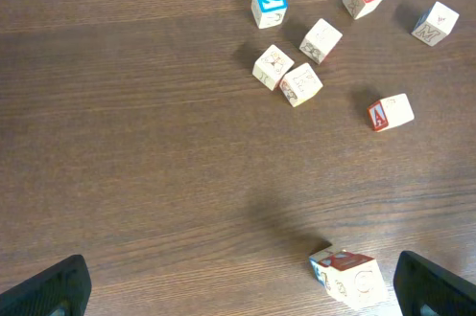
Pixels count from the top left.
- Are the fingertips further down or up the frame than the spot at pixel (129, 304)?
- up
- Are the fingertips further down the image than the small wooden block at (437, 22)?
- yes
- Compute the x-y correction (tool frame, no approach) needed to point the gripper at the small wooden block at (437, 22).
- right: 0.219 m, up: 0.059 m
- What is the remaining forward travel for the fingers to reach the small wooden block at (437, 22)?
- around 0.316 m
